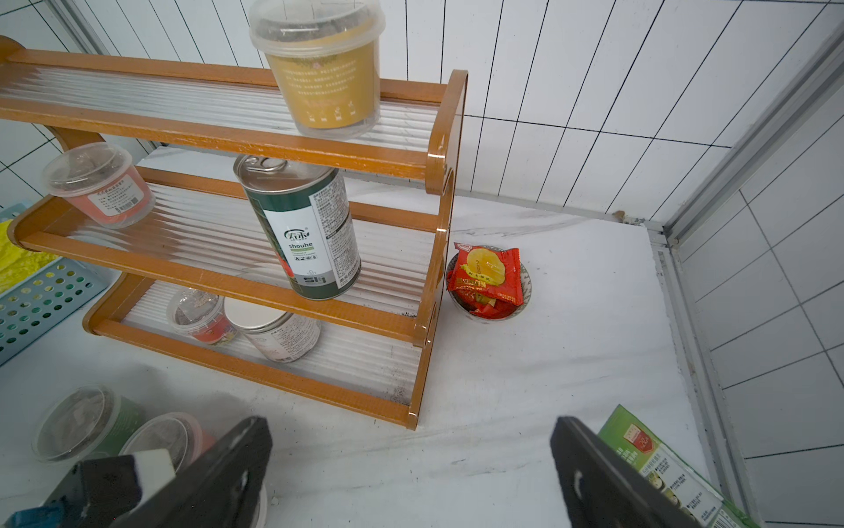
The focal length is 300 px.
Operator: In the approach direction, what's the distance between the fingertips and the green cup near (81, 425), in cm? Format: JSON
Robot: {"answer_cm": 14.9}
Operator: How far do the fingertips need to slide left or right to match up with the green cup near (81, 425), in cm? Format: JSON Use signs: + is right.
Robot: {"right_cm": -36.1}
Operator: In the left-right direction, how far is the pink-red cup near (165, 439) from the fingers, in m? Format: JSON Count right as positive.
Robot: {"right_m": -0.261}
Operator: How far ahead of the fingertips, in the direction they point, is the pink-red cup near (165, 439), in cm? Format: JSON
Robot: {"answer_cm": 13.7}
